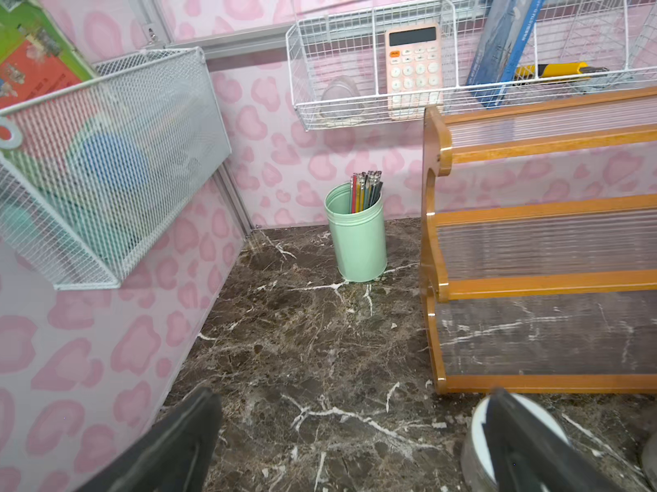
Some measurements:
(1) How far away from the viewer does the white-lidded container located at (475,456) sit?
Solution: 25.3 centimeters.
(2) Please tell me how far I should go up or down in the tool frame to center on the white-lidded container located at (475,456).
Solution: Down: 18.9 centimeters.
(3) Where is the white-lidded container located at (475,456) left-right relative to the gripper fingers, and how far?
Solution: Right: 11.5 centimeters.
